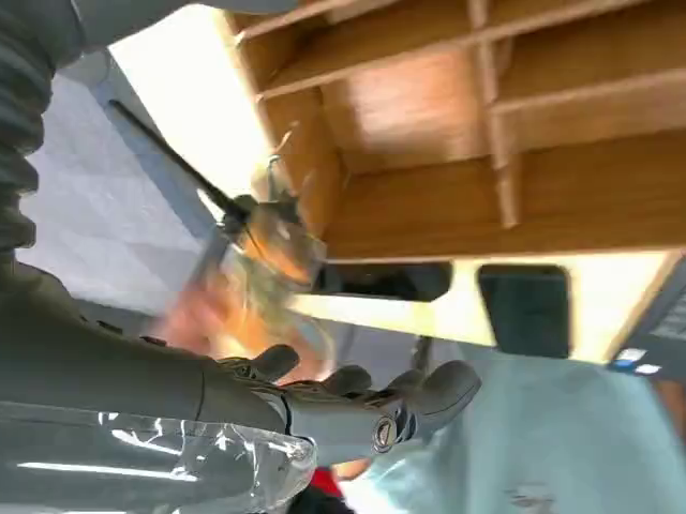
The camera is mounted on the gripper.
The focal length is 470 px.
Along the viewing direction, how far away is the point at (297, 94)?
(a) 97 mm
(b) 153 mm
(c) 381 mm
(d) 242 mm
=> (d) 242 mm
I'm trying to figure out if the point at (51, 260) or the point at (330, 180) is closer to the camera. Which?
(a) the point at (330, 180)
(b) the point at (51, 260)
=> (a) the point at (330, 180)
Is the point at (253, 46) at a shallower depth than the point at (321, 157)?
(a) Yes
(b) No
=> (a) Yes
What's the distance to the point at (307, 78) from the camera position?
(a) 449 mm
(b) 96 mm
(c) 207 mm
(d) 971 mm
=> (c) 207 mm
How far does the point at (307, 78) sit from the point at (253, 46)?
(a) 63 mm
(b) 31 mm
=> (b) 31 mm
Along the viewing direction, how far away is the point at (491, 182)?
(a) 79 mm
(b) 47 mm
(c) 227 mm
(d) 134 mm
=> (c) 227 mm
